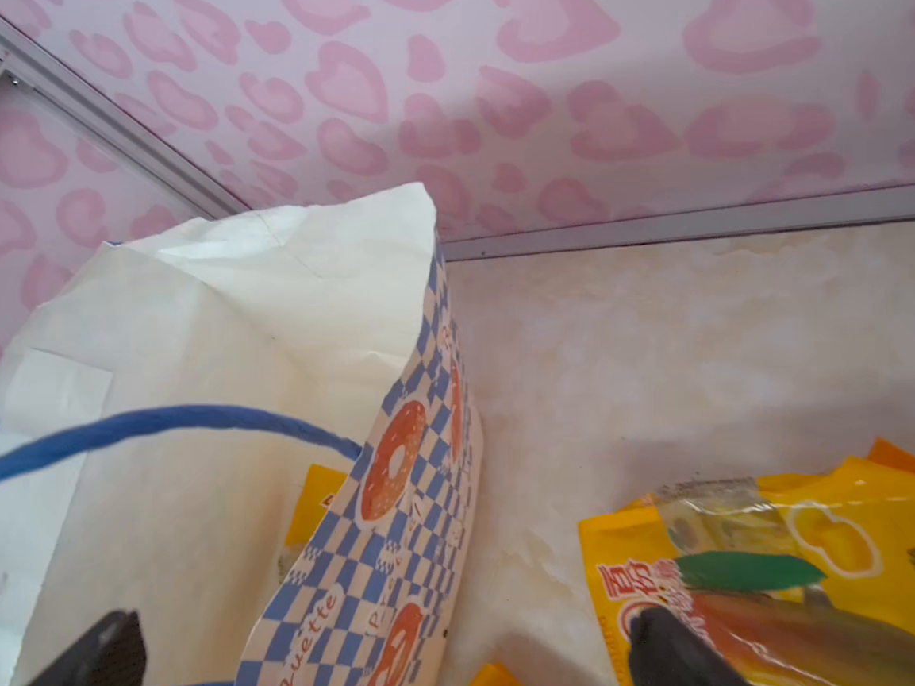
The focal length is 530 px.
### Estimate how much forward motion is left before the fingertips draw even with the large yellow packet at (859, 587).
around 3.4 inches

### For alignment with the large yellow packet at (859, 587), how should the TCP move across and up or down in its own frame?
right: 7.7 inches, down: 3.7 inches

